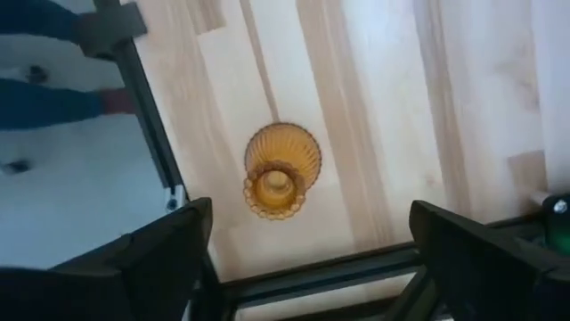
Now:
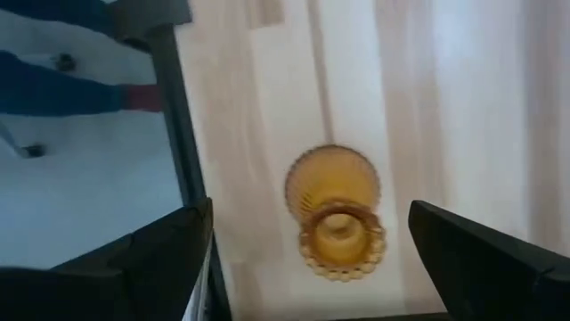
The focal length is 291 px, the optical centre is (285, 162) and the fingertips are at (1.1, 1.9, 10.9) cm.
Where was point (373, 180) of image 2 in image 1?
[314, 146]
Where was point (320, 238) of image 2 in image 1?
[262, 193]
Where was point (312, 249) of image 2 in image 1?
[255, 201]
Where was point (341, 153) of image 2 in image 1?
[285, 128]
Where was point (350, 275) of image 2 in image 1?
[284, 215]
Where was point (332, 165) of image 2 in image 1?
[279, 138]
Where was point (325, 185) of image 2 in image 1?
[274, 154]
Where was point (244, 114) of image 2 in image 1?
[203, 107]
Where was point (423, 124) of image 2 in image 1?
[348, 96]
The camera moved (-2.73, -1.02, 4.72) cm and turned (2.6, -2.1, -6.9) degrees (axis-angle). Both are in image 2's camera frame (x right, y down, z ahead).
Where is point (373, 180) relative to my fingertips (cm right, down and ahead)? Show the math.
Match in image 1: (314, 146)
Lens distortion: small
Without the rotation = (314, 146) rotated by (-2.6, 2.1, 6.9) degrees = (326, 163)
Shift in x = 326 − 373 = -47 px
Pixels from centre = 326 − 285 = 41 px
Depth = (focal length × move right − pixels from centre × move ahead) ÷ shift = (291 × (-2.73) − 41 × 4.72) ÷ (-47) = (-794.43 − 193.52) ÷ (-47) = -987.95 ÷ (-47) = 21.0 cm
Right of the camera = (x − centre x) × depth ÷ focal length = (373 − 285) × 21.0 ÷ 291 = 6.4 cm
Down from the camera = (y − centre y) × depth ÷ focal length = (180 − 162) × 21.0 ÷ 291 = 1.3 cm
From the fingertips = (right, down, depth) − fingertips = (6.4, 1.3, 21.0) − (1.1, 1.9, 10.9) = (5.3, -0.6, 10.1) cm
Between the fingers? no
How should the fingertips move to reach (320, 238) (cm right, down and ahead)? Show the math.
Match in image 1: (262, 193)
Lens distortion: small
Without the rotation = (262, 193) rotated by (-2.6, 2.1, 6.9) degrees = (268, 204)
Shift in x = 268 − 320 = -52 px
Pixels from centre = 268 − 285 = -17 px
Depth = (focal length × move right − pixels from centre × move ahead) ÷ shift = (291 × (-2.73) − (-17) × 4.72) ÷ (-52) = (-794.43 − (-80.24)) ÷ (-52) = -714.19 ÷ (-52) = 13.7 cm
Right of the camera = (x − centre x) × depth ÷ focal length = (320 − 285) × 13.7 ÷ 291 = 1.6 cm
Down from the camera = (y − centre y) × depth ÷ focal length = (238 − 162) × 13.7 ÷ 291 = 3.6 cm
From the fingertips = (right, down, depth) − fingertips = (1.6, 3.6, 13.7) − (1.1, 1.9, 10.9) = (0.5, 1.7, 2.8) cm
Between the fingers? no
